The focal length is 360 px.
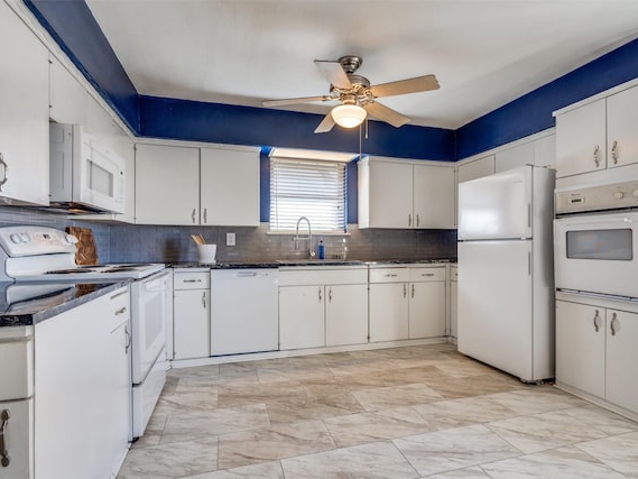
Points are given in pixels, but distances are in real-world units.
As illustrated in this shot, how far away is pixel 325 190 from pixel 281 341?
184 centimetres

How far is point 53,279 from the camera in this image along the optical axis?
1.81 m

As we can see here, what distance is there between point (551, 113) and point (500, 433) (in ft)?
8.92

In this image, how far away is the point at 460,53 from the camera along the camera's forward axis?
2.74 meters

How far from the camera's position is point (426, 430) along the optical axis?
2.15 m

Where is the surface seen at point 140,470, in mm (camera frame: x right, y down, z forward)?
(-876, 1136, 1790)

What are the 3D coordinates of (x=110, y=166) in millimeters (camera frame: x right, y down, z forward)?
(-1353, -473, 2368)

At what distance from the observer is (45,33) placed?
5.58 ft

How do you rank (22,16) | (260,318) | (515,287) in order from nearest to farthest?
(22,16)
(515,287)
(260,318)

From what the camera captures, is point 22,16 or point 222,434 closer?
point 22,16

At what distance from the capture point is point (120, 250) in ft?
11.8

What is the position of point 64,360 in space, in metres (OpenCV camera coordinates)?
(-0.82, 0.39, 1.17)

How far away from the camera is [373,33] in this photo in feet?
8.09

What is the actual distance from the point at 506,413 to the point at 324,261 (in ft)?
6.75

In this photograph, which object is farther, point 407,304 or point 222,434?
point 407,304

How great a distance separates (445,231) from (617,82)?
2.37 metres

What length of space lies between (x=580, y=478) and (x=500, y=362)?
4.69 feet

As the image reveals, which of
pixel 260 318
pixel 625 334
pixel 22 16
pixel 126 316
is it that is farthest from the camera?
pixel 260 318

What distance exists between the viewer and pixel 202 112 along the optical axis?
12.0 ft

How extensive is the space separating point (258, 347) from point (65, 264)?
1748mm

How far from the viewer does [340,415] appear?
2.34 meters

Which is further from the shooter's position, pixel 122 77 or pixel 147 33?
pixel 122 77

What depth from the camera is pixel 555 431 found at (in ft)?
6.95
